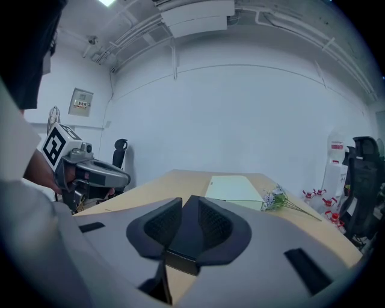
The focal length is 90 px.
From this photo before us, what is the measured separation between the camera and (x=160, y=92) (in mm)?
1164

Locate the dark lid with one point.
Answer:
[184,239]

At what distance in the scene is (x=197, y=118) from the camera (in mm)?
1029

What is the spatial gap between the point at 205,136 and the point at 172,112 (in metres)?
0.56

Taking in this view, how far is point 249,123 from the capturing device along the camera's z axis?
2.852 ft

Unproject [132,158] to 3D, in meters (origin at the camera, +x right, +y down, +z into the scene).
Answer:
(-0.990, 0.100, 1.362)

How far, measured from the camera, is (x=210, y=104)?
97.9 cm

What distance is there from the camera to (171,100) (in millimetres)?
1117

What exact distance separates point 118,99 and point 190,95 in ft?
5.52

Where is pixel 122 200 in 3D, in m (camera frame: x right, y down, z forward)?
(-0.341, 0.242, 0.355)

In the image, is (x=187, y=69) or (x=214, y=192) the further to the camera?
(x=187, y=69)

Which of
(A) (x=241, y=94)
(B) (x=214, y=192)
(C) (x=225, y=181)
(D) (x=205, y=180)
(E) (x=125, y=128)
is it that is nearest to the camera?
(B) (x=214, y=192)

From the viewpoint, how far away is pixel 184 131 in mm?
1081

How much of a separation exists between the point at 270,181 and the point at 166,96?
152.6 cm

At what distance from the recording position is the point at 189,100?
3.430 ft

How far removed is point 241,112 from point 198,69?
0.84m

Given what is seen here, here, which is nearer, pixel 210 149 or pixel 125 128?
pixel 210 149

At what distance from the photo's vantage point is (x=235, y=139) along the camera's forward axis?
36.20 inches
